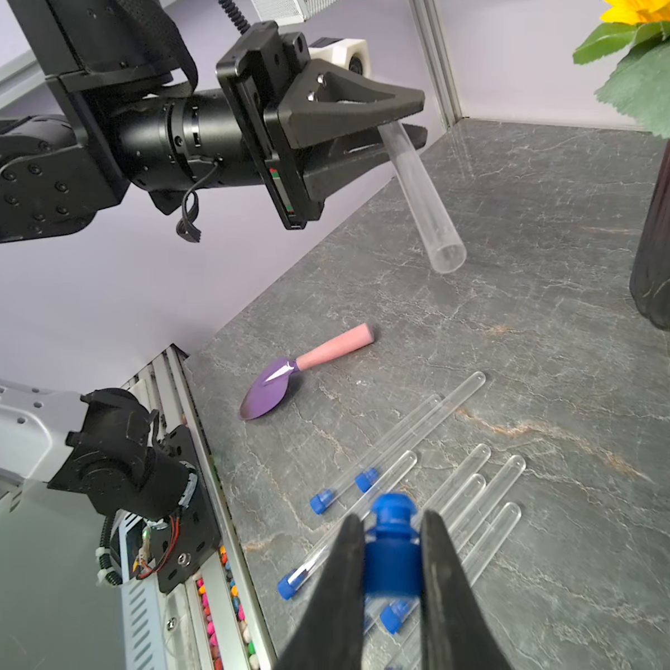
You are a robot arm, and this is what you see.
[request] What's the camera's distance to the blue stopper? I need it in centimeters. No need to be exact. Say it as you would aloud.
[reply] eight centimetres
[request] Ignore everything else; how wide is the blue stopper? I need it in centimeters. No need to be exact. Say it as you would aloud.
[reply] one centimetre
